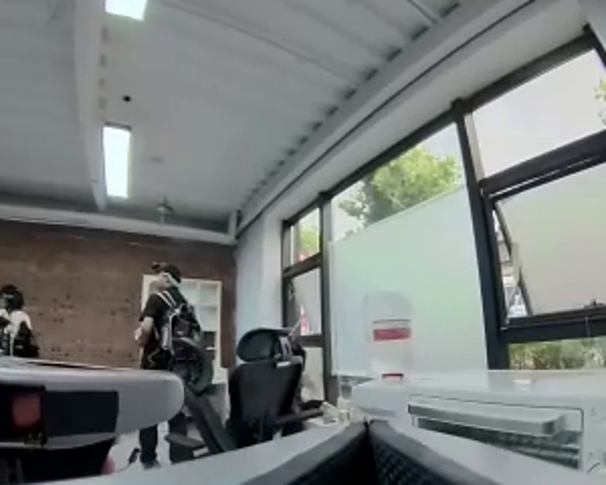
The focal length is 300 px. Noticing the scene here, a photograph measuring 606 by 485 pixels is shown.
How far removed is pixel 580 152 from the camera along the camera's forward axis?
1.08 m

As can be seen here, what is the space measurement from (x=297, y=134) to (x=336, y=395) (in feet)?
7.86

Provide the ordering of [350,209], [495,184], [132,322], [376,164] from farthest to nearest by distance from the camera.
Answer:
[132,322], [350,209], [376,164], [495,184]

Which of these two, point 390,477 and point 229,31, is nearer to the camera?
point 390,477

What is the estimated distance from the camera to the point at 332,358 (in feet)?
8.91

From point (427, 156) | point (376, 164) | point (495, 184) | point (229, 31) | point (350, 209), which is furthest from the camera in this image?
point (350, 209)

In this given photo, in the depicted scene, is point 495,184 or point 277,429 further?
point 495,184

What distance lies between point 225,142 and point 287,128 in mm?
610

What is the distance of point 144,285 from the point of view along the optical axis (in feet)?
12.60

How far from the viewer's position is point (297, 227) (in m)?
3.73

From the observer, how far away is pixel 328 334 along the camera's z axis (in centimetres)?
279.0

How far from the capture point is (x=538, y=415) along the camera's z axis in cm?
30.1

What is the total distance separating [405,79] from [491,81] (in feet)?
1.84

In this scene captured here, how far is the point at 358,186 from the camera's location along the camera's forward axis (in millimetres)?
2786

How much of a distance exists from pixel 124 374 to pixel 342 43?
7.178 feet

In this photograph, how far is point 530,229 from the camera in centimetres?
136.6

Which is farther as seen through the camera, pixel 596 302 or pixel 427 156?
pixel 427 156

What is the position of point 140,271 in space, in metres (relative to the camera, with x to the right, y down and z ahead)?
(-2.107, 0.343, 3.868)

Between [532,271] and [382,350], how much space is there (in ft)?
3.05

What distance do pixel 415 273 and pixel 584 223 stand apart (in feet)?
3.71

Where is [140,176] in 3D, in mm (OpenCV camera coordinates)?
(-1801, -730, 3313)

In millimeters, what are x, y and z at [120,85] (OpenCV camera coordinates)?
(-1391, -1160, 2107)

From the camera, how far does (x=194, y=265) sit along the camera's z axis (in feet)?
13.77
